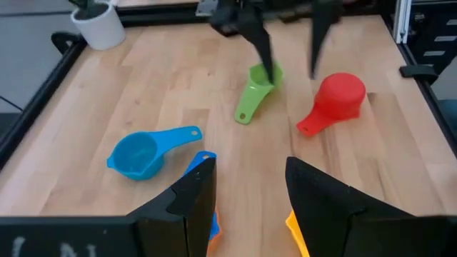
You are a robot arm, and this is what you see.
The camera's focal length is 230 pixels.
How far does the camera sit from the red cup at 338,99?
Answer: 36.4 cm
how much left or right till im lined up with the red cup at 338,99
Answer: 16.0 cm right
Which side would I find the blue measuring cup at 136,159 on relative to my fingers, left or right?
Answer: left
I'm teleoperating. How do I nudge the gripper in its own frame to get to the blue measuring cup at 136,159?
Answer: 16.3 cm left, 11.6 cm down, 23.8 cm forward
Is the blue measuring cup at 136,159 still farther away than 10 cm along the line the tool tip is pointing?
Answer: yes
